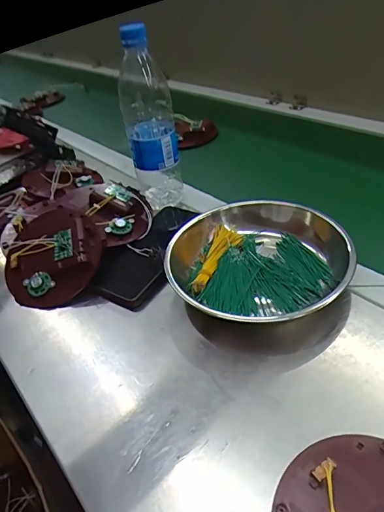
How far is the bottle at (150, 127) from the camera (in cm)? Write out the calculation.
Opposite edges: (129, 23), (166, 206)
Real size ≈ 23.7 cm
Apparent size = sqrt((166 - 129)^2 + (206 - 23)^2) = 187 px
Focal length ≈ 390 px
Depth = focal length * real size / apparent size = 390 * 23.7 / 187 = 49.4 cm
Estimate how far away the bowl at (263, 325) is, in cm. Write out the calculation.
Opposite edges: (163, 268), (356, 268)
Real size ≈ 19.9 cm
Apparent size = 356 - 163 = 193 px
Depth = focal length * real size / apparent size = 390 * 19.9 / 193 = 40.2 cm
